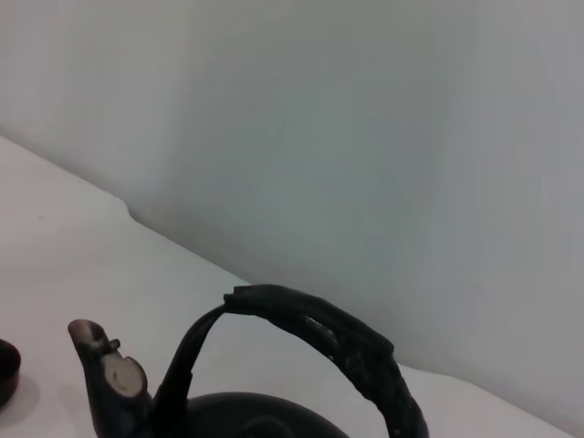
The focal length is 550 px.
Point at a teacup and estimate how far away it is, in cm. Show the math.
Position in the image: (7, 370)
Edge pixels: (10, 343), (10, 399)
Apparent size = 399 - 343 = 56 px
Actual size: about 3.4 cm
Depth = focal length * actual size / apparent size = 550 * 3.4 / 56 = 33.4 cm
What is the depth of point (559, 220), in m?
0.357
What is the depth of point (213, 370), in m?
0.380
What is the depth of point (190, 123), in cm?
54.0
